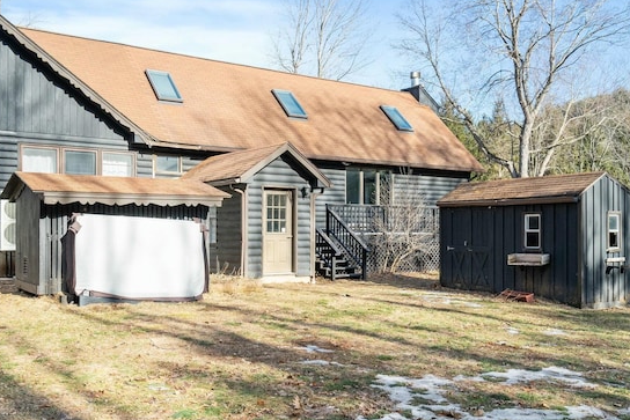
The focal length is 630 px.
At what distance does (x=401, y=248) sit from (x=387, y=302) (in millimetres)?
7916

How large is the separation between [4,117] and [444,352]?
12081 mm

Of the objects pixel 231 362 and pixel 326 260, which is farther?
pixel 326 260

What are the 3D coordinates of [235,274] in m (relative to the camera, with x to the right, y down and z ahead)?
(-2.01, 1.64, 15.93)

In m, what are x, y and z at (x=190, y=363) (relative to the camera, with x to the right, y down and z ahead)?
(-1.46, 1.81, 7.36)

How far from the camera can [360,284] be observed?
56.2 ft

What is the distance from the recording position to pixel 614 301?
46.8 ft

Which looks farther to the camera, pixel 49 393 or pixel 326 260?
pixel 326 260

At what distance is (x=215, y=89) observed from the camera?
70.9 ft

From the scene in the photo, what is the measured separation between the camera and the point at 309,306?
12344mm

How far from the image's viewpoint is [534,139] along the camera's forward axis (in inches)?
1503

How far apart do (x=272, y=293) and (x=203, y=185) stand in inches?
112

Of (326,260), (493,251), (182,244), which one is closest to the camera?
(182,244)

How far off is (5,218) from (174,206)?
469 centimetres

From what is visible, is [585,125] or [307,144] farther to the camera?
[585,125]

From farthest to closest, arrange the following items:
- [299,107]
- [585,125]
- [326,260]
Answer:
[585,125] → [299,107] → [326,260]

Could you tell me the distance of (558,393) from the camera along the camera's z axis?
259 inches

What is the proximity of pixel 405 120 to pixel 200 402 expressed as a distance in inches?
810

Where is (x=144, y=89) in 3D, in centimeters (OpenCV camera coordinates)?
(-533, -375, 1960)

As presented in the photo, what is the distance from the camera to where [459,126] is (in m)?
34.6

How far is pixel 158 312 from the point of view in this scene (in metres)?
10.7

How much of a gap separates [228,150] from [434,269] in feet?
27.5

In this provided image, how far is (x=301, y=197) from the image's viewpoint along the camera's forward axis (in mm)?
16875
